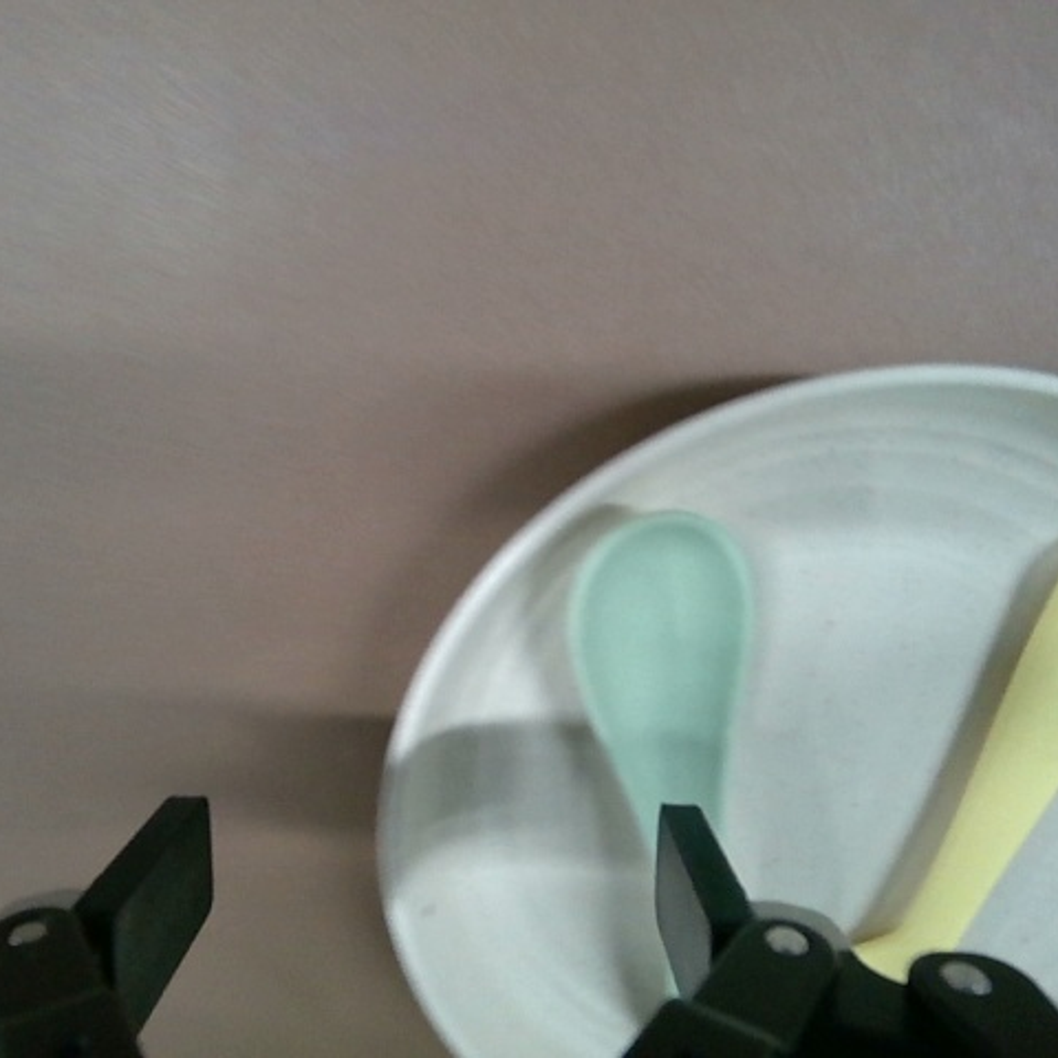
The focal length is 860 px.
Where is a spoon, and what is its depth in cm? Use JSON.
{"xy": [664, 662], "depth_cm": 18.2}
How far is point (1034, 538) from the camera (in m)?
0.18
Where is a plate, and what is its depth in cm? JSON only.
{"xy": [876, 508], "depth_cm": 17.9}
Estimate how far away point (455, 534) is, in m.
0.18
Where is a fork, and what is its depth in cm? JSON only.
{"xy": [1054, 728], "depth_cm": 18.6}
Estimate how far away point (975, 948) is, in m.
0.21
